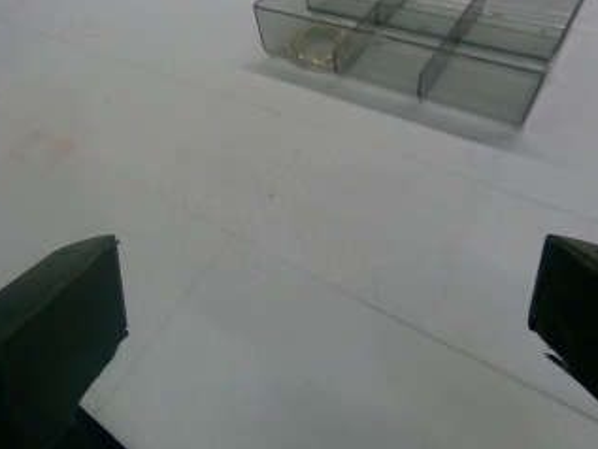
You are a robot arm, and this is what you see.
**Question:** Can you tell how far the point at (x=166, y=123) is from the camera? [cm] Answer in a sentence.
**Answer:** The depth is 28.5 cm.

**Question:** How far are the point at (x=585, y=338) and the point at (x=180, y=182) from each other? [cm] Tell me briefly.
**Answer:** Looks like 22.2 cm.

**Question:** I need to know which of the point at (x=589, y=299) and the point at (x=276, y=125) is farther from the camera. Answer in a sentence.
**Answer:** My answer is the point at (x=276, y=125).

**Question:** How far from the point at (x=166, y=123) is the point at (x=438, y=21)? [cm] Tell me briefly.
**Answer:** Just about 21.4 cm.

